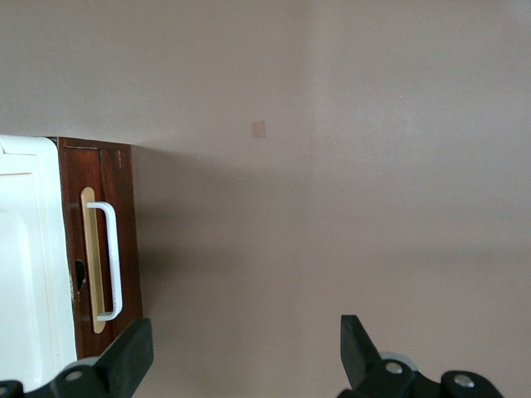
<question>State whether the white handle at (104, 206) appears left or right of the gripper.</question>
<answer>Easy: left.</answer>
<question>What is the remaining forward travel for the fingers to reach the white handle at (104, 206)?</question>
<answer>Around 27.3 cm to go.</answer>
